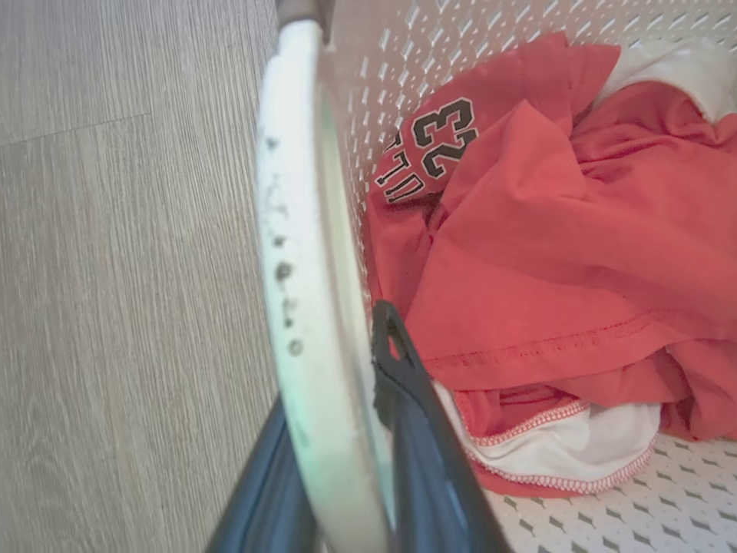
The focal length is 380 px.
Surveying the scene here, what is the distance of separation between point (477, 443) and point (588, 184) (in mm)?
121

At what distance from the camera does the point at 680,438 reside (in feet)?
0.61

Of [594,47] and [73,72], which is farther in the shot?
[73,72]

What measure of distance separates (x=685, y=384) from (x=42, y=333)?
0.39 m

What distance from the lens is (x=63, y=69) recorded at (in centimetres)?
26.8

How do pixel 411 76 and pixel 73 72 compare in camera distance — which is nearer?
pixel 411 76

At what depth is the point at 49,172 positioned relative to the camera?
0.864ft

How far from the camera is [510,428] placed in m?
0.16

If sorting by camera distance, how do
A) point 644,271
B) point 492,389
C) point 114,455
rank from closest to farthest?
point 644,271 < point 492,389 < point 114,455

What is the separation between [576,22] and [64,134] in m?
0.34

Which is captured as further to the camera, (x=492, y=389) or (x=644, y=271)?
(x=492, y=389)

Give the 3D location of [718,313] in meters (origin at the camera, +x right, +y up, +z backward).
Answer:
(0.137, -0.015, -0.142)

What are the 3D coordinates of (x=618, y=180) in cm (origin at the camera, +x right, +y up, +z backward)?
(10.9, 4.2, -16.0)

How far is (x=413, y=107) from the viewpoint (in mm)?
176

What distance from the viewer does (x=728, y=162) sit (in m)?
0.17

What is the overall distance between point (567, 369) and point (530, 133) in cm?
9.4

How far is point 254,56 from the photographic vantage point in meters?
0.27

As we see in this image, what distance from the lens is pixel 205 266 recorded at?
0.26 m

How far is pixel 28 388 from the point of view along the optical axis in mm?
253

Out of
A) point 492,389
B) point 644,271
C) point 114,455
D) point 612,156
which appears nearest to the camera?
point 644,271

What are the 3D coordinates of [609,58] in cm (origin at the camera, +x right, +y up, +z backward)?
(11.7, 10.6, -17.4)

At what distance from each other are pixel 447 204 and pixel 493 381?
0.256ft

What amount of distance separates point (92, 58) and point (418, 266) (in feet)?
0.97
